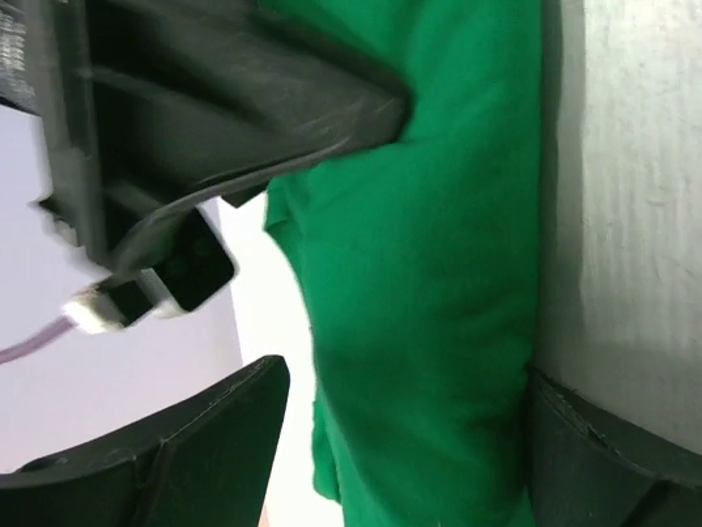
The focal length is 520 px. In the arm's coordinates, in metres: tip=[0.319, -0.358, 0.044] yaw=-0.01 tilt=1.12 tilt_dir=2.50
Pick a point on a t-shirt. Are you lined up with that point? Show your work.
T-shirt: at (418, 254)
Going straight down, the gripper lands at: (398, 371)
Error right in the picture ≈ 0.017 m
Error up in the picture ≈ 0.037 m
Picture right, in the arm's axes = (cos(yaw), sin(yaw)) = (cos(-0.01), sin(-0.01)) = (1.000, -0.010)
Picture up, in the arm's axes = (-sin(yaw), cos(yaw)) = (0.010, 1.000)
Move = error right · picture right + error up · picture up = 0.017 · (1.000, -0.010) + 0.037 · (0.010, 1.000) = (0.017, 0.037) m
New position = tip + move = (0.319, -0.358) + (0.017, 0.037) = (0.336, -0.321) m
Length of the move = √(0.017² + 0.037²) = 0.041 m
Lined up (within 0.02 m)? 0.041 ≥ 0.02, so no
